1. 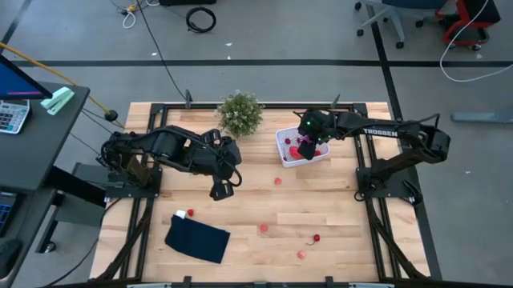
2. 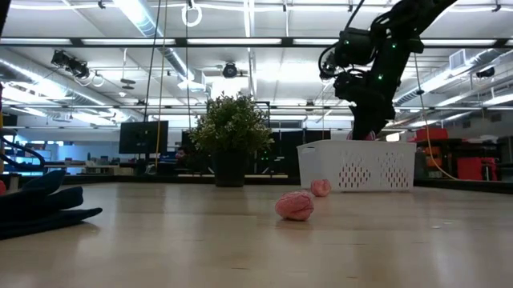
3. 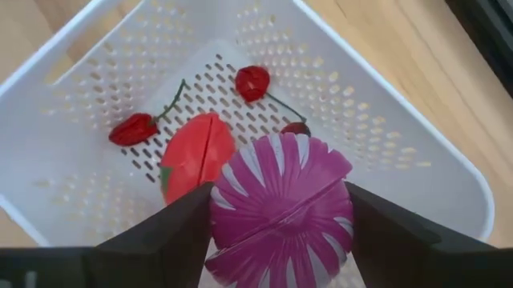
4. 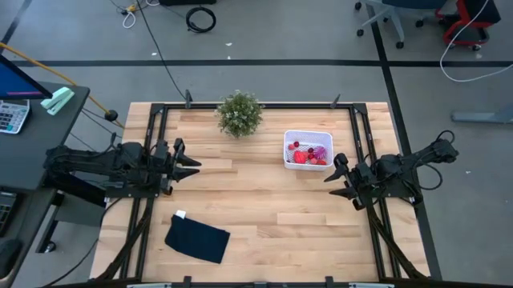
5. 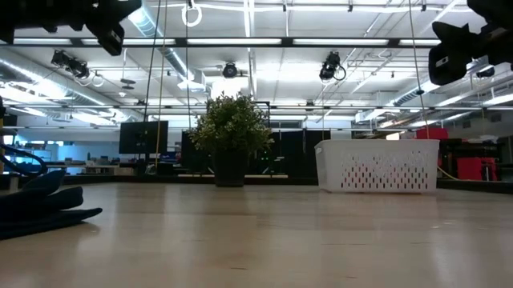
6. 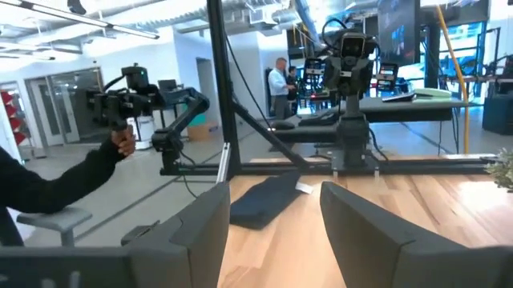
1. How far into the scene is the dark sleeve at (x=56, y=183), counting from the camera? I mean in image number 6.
76.7 cm.
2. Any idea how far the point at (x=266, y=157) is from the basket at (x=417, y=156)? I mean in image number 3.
10.1 cm.
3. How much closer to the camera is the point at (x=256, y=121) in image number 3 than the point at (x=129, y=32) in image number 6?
509.9 cm.
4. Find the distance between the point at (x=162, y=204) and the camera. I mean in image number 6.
286.6 cm.
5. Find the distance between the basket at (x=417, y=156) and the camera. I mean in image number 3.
14.2 cm.
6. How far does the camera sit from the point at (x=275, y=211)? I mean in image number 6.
54.9 cm.
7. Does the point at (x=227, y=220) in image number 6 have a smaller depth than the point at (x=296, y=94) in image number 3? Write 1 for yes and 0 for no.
1
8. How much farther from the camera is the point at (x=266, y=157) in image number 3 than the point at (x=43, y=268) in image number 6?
5.4 cm.
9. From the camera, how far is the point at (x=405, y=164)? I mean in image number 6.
73.1 cm.
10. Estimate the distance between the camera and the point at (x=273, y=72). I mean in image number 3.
18.9 cm.
